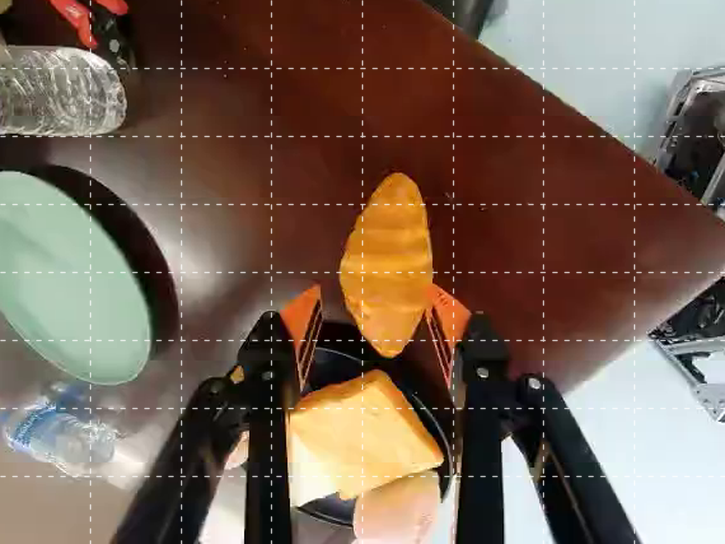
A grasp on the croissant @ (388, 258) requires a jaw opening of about 0.063 meters.
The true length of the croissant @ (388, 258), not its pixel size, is 0.131 meters.
